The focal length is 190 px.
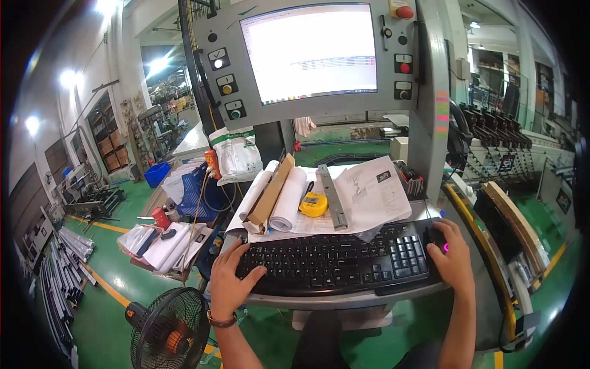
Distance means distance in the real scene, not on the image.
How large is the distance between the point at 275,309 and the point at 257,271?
120.3 centimetres

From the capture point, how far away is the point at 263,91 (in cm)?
49.3

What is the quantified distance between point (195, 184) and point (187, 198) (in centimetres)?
14.1

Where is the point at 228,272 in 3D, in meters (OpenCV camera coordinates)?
(-0.144, 0.176, 0.338)

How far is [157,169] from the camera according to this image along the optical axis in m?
3.914

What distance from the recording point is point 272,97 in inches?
19.92

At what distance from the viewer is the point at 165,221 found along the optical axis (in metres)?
0.961

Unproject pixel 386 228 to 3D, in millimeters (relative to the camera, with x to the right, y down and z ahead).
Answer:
(201, 98, 399)

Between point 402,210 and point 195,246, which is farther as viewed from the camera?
point 195,246

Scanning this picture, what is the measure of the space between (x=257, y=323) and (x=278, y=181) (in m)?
1.197

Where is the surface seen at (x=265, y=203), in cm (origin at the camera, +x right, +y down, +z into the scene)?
(-8.0, 4.0, 43.5)

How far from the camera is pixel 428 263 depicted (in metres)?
0.301

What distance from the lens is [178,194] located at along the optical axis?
0.967 meters

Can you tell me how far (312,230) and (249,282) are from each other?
0.186m

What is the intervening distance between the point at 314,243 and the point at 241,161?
0.545 m

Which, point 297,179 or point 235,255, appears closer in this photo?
point 235,255

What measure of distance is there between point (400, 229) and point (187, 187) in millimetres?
1015

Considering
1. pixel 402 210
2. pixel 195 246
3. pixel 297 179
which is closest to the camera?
pixel 402 210

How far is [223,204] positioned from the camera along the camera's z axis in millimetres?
1346

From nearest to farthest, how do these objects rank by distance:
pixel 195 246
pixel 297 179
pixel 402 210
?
pixel 402 210 → pixel 297 179 → pixel 195 246

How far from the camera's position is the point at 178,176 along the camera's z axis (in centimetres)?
90.4

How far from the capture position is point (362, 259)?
0.350 metres

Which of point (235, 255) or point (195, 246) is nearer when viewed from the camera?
point (235, 255)
